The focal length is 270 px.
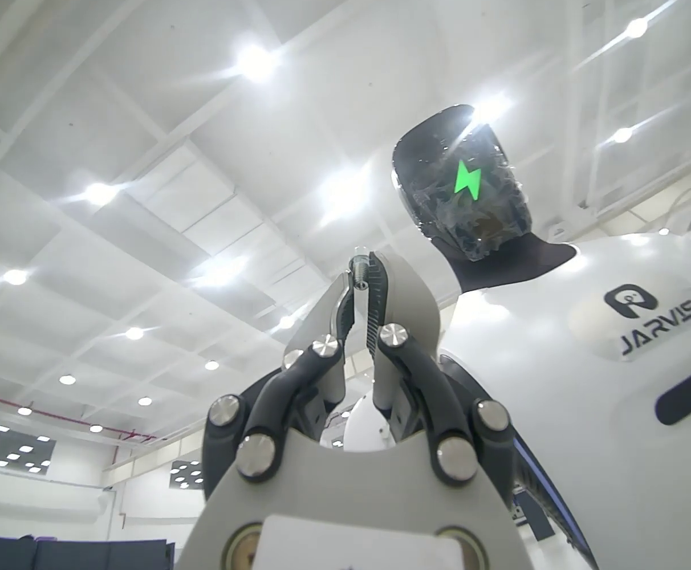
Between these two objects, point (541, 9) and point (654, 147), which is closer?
point (541, 9)

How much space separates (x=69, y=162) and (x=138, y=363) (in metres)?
4.203

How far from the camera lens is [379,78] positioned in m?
3.084

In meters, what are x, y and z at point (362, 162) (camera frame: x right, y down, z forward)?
(0.288, -1.729, 3.758)

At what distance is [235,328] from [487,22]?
6.158 m

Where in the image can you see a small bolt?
(358, 274)

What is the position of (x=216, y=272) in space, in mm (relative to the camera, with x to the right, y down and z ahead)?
(-2241, -232, 4895)

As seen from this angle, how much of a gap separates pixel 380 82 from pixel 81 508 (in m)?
10.294

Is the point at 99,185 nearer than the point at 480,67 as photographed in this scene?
No

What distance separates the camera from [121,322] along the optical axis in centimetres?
518.8

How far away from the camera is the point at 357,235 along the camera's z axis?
457.0 cm

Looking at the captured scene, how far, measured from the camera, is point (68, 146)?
11.505 feet

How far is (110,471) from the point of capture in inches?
262.71

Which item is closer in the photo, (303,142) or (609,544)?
(609,544)

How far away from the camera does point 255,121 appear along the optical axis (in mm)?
3353

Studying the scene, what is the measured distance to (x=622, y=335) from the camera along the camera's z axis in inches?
7.66

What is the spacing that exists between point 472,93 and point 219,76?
3131 mm

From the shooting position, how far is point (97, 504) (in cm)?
624.1
